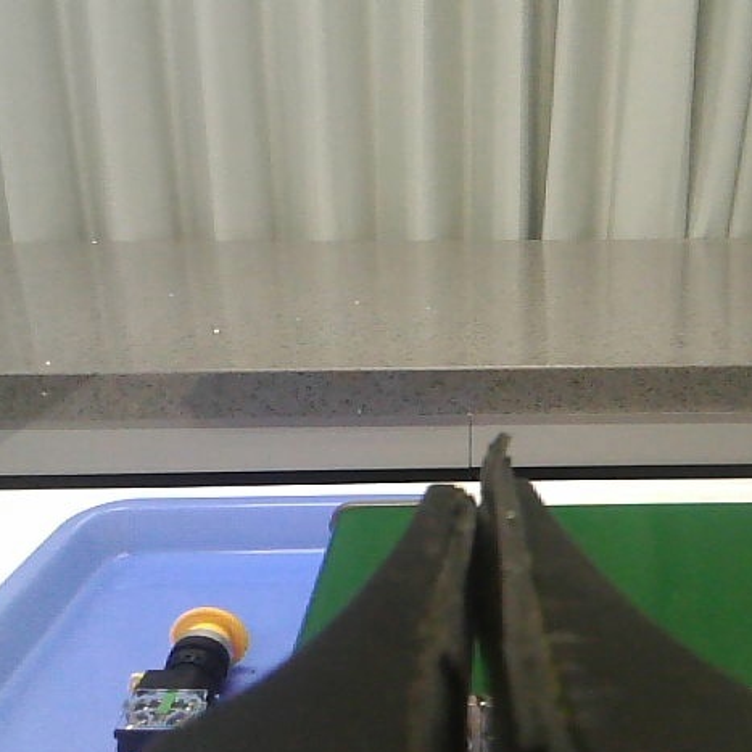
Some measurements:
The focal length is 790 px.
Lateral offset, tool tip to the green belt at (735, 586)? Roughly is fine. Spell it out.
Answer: right by twelve centimetres
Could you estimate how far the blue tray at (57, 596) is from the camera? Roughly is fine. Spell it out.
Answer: forty-five centimetres
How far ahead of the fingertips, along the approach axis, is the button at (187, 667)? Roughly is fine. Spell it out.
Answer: twenty centimetres
